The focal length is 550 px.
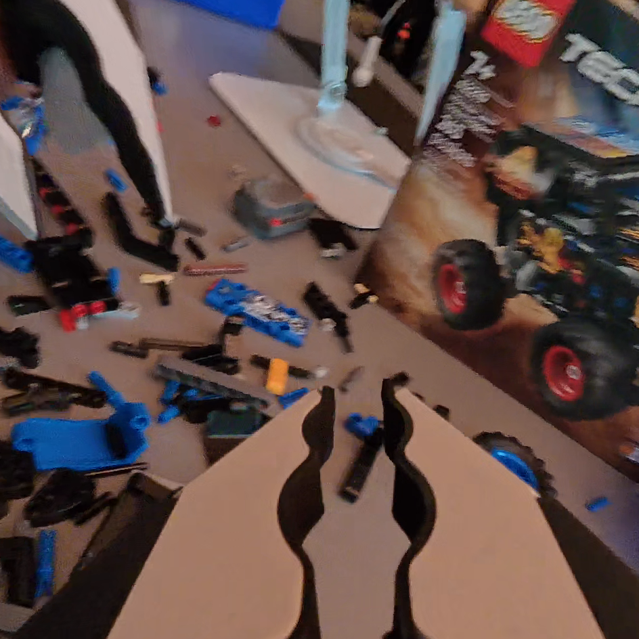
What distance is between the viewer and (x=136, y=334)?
283 millimetres

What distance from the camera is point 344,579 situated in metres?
0.211

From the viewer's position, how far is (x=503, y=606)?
6.6 centimetres

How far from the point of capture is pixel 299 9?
0.871 metres

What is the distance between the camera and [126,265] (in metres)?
0.321

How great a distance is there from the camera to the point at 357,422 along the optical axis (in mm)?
281

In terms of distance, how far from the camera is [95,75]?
0.234 meters

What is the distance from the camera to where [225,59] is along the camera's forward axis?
613 mm

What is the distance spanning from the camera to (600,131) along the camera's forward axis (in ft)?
0.927
